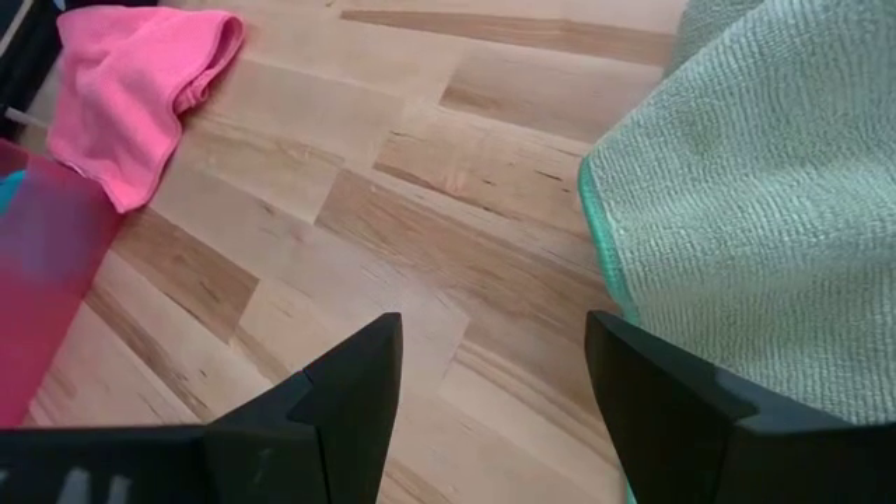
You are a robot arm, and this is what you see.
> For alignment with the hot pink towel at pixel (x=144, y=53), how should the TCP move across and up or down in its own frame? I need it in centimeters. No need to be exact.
Left: 26 centimeters and up: 8 centimeters.
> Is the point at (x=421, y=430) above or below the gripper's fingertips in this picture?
Below.
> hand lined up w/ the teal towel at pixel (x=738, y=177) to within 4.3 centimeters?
No.
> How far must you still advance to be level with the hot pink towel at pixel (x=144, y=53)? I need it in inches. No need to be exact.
Approximately 12 inches.
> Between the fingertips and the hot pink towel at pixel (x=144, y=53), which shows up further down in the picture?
The fingertips.
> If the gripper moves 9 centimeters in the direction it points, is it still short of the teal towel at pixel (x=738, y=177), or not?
No.
